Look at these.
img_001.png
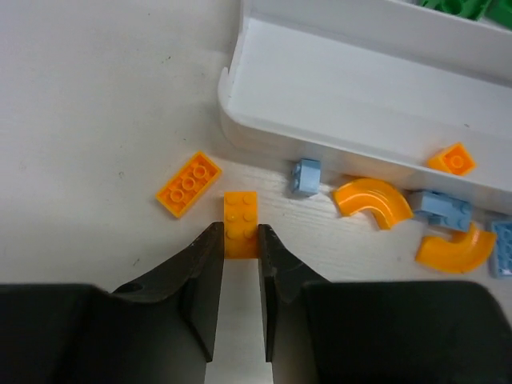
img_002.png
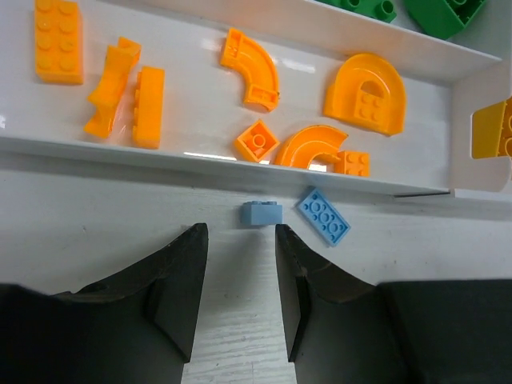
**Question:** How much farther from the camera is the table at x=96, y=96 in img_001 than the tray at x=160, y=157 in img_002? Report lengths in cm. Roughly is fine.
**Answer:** 4 cm.

